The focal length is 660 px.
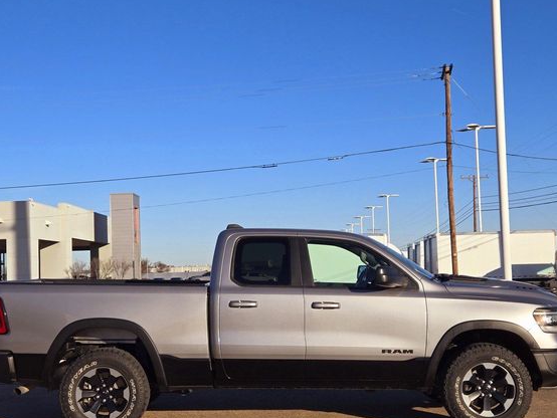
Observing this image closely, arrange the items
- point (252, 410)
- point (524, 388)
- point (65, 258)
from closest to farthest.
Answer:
point (524, 388) → point (252, 410) → point (65, 258)

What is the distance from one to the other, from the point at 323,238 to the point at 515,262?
109 feet

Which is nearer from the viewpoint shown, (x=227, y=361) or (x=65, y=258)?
(x=227, y=361)

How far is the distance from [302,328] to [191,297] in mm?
1083

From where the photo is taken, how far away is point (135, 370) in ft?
20.3

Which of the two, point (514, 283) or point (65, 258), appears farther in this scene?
point (65, 258)

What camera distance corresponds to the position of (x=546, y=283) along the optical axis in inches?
1432

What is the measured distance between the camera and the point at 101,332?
627cm

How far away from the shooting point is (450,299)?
20.4ft

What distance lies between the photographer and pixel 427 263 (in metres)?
38.6

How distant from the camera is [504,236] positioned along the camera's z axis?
14.2m

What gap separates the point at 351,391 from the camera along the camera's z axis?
822cm

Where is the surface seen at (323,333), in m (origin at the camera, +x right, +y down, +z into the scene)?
(0.42, 1.16, 6.16)

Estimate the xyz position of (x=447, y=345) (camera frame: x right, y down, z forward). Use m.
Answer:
(1.59, 1.28, 6.20)

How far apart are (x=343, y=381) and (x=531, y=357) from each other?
1800 mm

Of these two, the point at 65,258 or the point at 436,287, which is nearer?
the point at 436,287

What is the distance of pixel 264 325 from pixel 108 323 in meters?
1.48

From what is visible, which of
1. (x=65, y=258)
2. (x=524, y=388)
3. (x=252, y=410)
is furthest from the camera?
(x=65, y=258)

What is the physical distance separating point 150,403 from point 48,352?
175 centimetres

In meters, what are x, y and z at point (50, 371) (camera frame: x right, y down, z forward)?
(-2.17, 1.55, 6.24)

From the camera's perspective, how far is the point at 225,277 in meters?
6.33

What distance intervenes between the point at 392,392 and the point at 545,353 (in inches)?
97.9

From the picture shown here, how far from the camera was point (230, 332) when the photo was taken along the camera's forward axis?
616 centimetres
